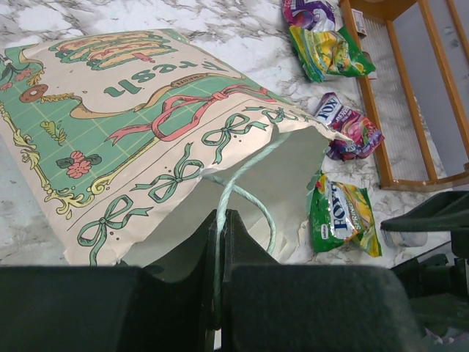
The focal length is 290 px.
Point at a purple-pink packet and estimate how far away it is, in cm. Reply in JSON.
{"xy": [335, 115], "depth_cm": 50.6}
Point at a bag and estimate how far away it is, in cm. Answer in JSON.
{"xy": [118, 120], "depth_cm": 16.1}
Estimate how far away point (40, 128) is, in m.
0.174
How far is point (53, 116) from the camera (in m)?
0.176
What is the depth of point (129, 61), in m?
0.201
